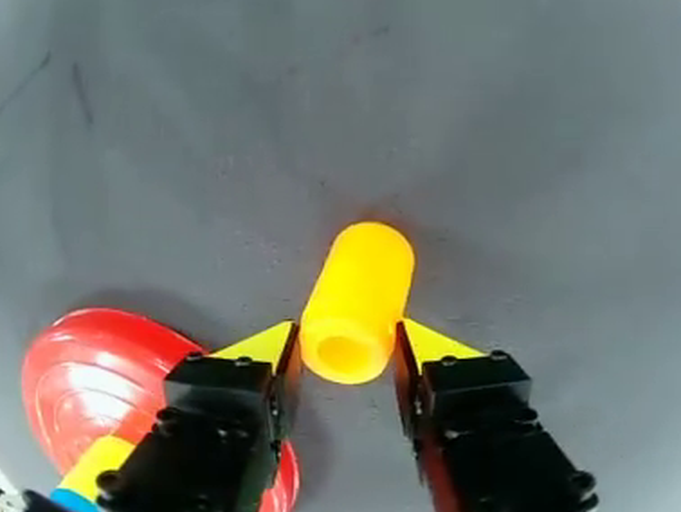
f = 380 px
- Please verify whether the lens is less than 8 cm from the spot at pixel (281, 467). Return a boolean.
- false
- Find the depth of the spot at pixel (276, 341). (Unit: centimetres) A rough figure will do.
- roughly 11 cm
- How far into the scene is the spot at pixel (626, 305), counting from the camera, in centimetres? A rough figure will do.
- roughly 15 cm
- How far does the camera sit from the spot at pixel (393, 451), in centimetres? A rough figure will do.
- roughly 18 cm
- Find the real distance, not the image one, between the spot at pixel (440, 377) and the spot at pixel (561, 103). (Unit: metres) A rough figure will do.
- roughly 0.13 m
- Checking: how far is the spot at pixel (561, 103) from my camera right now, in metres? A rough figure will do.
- roughly 0.13 m
